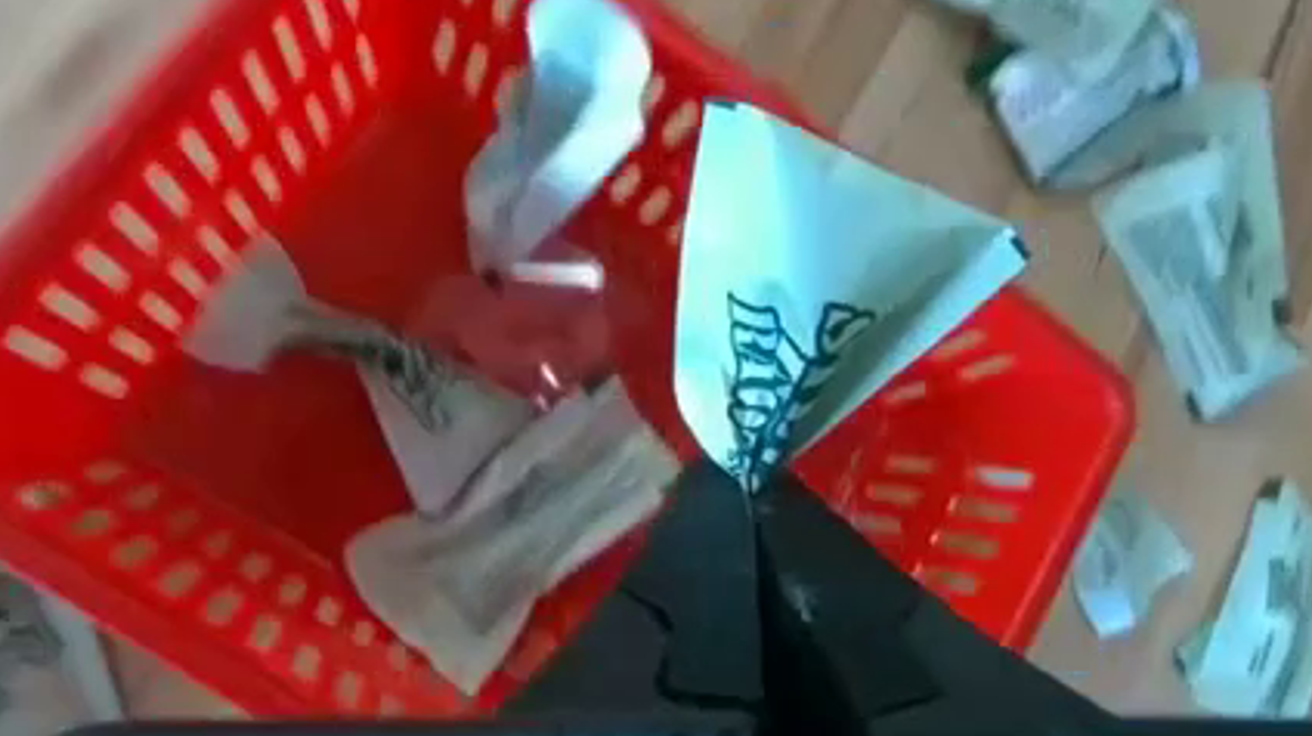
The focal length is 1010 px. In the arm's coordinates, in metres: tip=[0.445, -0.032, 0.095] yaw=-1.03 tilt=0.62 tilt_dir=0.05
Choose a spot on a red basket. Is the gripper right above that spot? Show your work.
Red basket: pixel (168, 480)
Where the gripper would land: (580, 528)
Gap right in the image ≈ -0.070 m
Gap up in the image ≈ 0.008 m
Image right, in the arm's axes = (cos(yaw), sin(yaw)) = (cos(-1.03), sin(-1.03)) = (0.515, -0.857)
Image up, in the arm's axes = (-sin(yaw), cos(yaw)) = (0.857, 0.515)
Move = gap right × image right + gap up × image up = -0.070 × (0.515, -0.857) + 0.008 × (0.857, 0.515) = (-0.029, 0.064) m
New position = tip + move = (0.445, -0.032) + (-0.029, 0.064) = (0.416, 0.032) m
Distance to move = √((-0.029)² + 0.064²) = 0.070 m
Lined up (within 0.02 m)? 0.070 ≥ 0.02, so no
